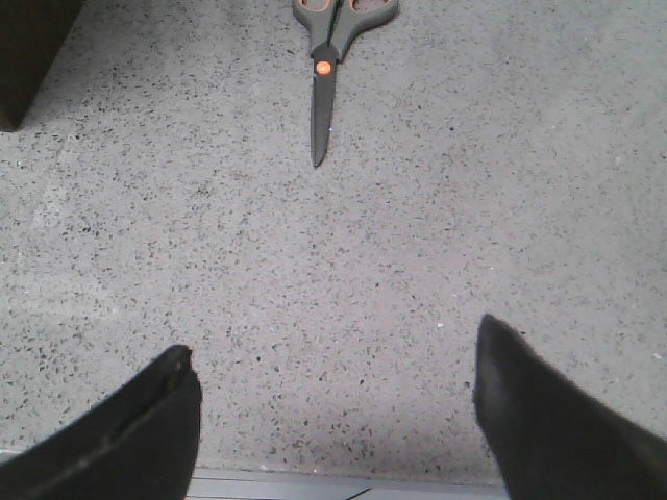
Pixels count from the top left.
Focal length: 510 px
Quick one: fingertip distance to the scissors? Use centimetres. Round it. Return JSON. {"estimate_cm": 32}
